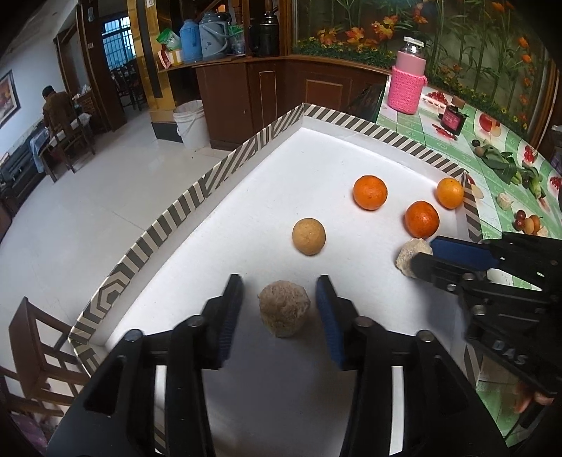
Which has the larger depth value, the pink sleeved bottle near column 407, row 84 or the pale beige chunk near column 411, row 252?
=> the pink sleeved bottle
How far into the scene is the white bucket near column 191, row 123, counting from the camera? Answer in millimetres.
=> approximately 1459 mm
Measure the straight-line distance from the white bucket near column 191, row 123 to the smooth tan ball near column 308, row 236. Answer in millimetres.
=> approximately 1713 mm
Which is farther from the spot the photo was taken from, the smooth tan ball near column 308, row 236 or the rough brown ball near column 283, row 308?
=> the smooth tan ball
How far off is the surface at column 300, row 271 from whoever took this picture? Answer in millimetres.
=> approximately 144 mm
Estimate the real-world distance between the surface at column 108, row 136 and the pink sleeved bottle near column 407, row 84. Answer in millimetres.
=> approximately 3462 mm
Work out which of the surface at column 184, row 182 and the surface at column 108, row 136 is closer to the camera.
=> the surface at column 184, row 182
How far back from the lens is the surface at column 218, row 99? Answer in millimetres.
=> approximately 1240 mm
